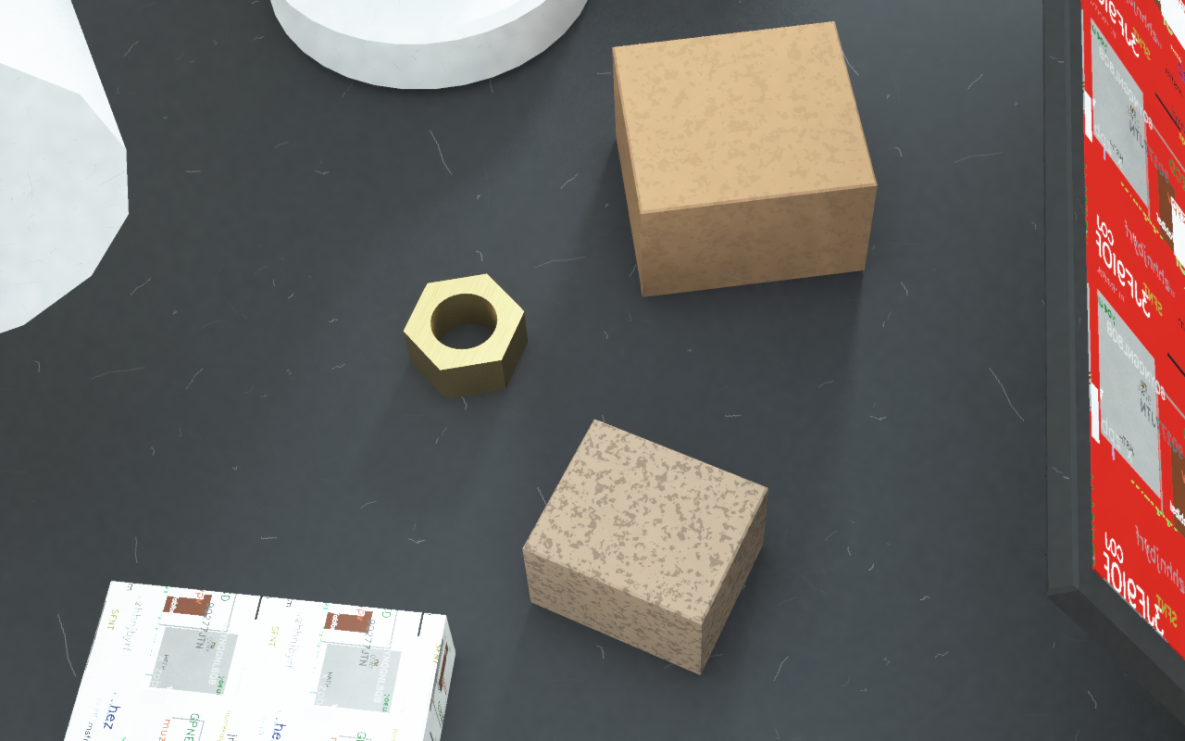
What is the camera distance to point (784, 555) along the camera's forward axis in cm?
62.5

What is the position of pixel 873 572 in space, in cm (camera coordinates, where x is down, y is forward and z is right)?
(6.9, 62.0, 9.6)

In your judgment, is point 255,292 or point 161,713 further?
point 255,292

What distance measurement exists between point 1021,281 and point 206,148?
327mm

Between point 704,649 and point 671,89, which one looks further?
point 671,89

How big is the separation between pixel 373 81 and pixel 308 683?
0.274 meters

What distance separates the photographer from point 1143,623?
1.439ft

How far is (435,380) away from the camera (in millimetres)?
660

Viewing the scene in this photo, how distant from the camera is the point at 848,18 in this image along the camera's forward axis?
755 mm

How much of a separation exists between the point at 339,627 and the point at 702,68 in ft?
0.814

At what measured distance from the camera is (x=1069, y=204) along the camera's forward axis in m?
0.468

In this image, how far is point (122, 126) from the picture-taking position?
73.9 centimetres

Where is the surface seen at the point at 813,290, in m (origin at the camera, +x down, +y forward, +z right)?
(-0.030, 0.683, 0.083)

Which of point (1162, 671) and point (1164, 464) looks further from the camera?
point (1164, 464)

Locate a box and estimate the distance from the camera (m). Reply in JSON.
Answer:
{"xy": [742, 158], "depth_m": 0.650}

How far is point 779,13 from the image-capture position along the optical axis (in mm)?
758

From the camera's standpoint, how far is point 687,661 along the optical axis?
59.7 cm

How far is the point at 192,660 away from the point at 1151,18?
365mm
